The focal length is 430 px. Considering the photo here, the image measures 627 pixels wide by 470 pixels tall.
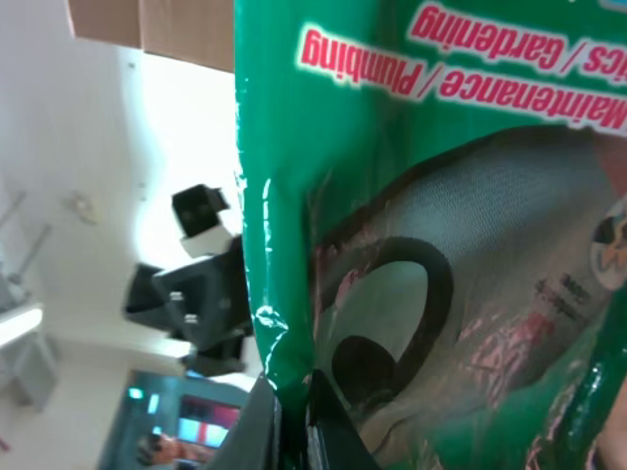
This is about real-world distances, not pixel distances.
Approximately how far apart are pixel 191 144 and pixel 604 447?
258.7 centimetres

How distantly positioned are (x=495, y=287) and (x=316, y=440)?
62 mm

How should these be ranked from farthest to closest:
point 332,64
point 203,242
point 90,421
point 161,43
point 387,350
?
point 90,421 → point 161,43 → point 203,242 → point 387,350 → point 332,64

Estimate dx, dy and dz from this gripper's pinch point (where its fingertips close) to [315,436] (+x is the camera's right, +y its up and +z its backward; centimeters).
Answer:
(0.5, 0.4, 3.1)

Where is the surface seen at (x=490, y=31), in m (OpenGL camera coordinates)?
(0.035, 0.040, -0.085)

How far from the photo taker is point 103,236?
3.100 meters

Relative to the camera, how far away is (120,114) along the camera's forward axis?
8.065 ft

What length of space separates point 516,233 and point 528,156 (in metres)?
0.018

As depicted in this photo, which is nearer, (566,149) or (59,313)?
(566,149)

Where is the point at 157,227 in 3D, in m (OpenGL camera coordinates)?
(-1.145, 0.052, -3.055)

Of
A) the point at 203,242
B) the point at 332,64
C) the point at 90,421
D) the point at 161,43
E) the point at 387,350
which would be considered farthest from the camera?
the point at 90,421

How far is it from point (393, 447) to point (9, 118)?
3.059 m

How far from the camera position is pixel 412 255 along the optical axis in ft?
0.320

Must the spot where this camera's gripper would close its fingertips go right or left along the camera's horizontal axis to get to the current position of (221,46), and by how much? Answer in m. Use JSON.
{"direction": "left", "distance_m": 0.179}

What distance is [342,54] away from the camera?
0.079m

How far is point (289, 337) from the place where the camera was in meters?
0.080

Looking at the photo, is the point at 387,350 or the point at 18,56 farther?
the point at 18,56

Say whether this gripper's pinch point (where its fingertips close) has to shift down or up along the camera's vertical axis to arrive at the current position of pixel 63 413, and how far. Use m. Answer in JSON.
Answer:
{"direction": "down", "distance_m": 1.415}

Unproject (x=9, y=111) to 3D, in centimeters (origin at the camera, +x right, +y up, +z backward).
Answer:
(-179.7, 73.1, -240.1)

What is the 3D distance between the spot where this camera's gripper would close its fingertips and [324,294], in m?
0.022

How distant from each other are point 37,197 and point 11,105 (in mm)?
699

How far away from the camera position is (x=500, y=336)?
108mm

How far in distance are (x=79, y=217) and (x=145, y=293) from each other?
3.007m

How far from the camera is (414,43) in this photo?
83mm

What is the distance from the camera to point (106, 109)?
7.987 ft

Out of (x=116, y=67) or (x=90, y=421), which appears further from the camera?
(x=90, y=421)

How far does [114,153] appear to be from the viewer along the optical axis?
263.8 cm
